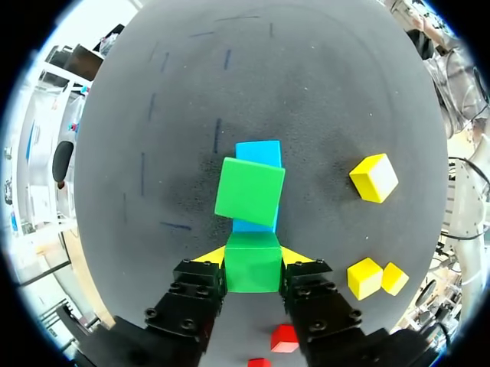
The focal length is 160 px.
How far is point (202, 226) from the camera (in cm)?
14.1
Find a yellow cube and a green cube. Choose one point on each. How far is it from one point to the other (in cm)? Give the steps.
Yellow cube: pixel (375, 180), depth ~ 9.9 cm
Green cube: pixel (250, 186), depth ~ 7.6 cm
Offset in the image plane ~ 9.7 cm
Depth offset = 9.9 - 7.6 = 2.3 cm
Straight-line distance = sqrt(offset in the image plane**2 + depth offset**2) = sqrt(9.7**2 + 2.3**2) = 10.0 cm
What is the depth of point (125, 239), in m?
0.149
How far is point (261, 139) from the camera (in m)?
0.133
